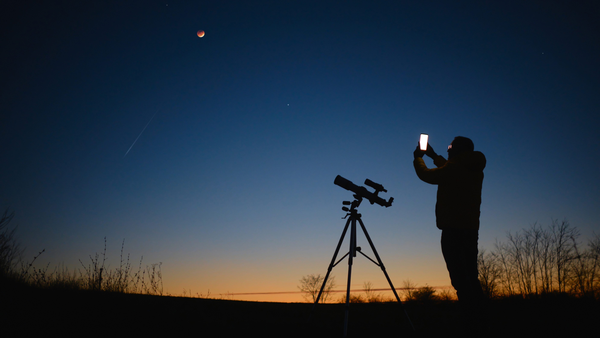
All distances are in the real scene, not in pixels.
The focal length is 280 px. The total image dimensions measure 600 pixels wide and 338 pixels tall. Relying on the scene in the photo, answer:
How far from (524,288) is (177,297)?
15481mm

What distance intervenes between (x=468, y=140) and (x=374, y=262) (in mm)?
1878

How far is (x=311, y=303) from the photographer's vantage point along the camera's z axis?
5.95 metres

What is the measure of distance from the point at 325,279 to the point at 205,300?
3059 mm

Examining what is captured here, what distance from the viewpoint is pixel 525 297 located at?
7.58 metres

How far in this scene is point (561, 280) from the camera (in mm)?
12914

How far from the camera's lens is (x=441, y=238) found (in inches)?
112

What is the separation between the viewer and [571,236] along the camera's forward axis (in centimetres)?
1331

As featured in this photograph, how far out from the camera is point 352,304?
6.45 meters

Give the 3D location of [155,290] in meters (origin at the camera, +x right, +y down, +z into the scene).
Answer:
(-3.45, 2.90, 6.56)

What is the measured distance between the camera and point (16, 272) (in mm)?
6848

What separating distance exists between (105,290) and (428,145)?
6.68 m

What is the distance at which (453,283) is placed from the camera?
2.67 meters

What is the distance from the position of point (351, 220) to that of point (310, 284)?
34656mm

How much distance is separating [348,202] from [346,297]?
1227 millimetres

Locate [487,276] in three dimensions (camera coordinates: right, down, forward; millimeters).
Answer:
(10879, 6209, 16000)

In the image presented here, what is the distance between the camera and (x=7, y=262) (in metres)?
7.56

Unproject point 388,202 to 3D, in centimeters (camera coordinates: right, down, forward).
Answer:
(120, 46, 372)
